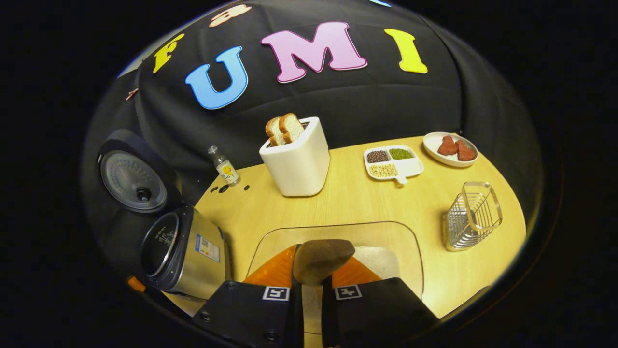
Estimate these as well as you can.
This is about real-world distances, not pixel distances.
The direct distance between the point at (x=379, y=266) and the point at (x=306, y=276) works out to 18.2 centimetres.
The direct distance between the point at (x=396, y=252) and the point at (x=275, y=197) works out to 34.6 centimetres.
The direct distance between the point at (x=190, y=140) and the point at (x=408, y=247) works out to 93.1 centimetres.
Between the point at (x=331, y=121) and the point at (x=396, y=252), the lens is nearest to the point at (x=396, y=252).
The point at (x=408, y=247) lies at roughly 20.4 centimetres from the camera.
